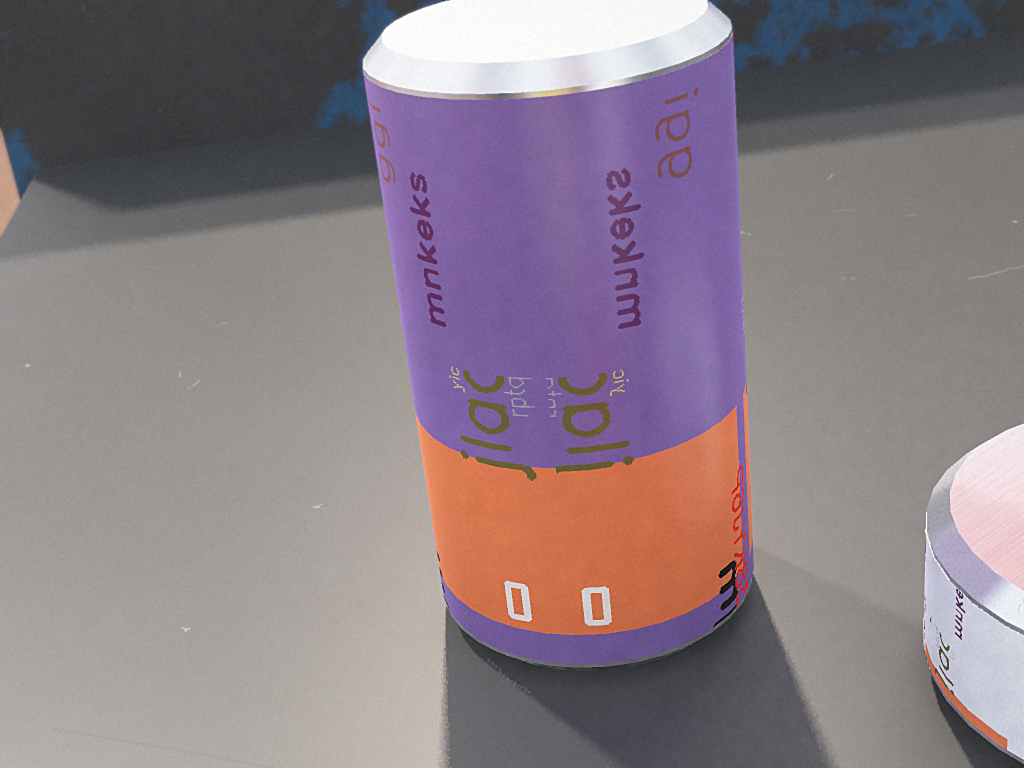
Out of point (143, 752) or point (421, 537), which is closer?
point (143, 752)

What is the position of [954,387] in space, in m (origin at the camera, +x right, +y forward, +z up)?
(0.114, 0.378, -0.001)

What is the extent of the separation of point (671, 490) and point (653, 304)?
38mm

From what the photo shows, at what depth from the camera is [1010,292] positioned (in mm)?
426

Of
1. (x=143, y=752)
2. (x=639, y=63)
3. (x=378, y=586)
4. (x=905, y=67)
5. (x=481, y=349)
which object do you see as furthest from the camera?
(x=905, y=67)

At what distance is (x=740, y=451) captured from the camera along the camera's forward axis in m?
0.285

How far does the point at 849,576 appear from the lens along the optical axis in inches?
12.19

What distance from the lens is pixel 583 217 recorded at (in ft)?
0.800

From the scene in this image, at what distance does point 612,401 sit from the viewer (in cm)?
25.9

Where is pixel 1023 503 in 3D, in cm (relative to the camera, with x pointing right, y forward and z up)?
(9.2, 26.4, -2.1)

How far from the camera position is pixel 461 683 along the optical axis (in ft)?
0.956

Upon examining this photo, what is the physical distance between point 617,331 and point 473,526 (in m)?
0.052

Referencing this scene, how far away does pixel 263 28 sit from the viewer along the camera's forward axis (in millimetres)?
631

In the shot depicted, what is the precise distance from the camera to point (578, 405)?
0.851 feet

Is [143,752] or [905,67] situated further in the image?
[905,67]

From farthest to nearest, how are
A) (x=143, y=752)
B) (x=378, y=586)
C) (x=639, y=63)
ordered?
(x=378, y=586) > (x=143, y=752) > (x=639, y=63)

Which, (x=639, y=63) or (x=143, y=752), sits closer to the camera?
(x=639, y=63)

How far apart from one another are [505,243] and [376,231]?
0.938 ft

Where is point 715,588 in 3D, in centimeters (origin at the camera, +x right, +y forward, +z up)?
(4.0, 28.8, -4.0)

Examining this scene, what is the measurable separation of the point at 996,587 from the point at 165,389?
0.259 m

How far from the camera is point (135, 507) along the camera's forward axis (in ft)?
1.207

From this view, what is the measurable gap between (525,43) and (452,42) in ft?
0.046

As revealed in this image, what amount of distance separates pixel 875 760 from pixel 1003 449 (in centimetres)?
6.5
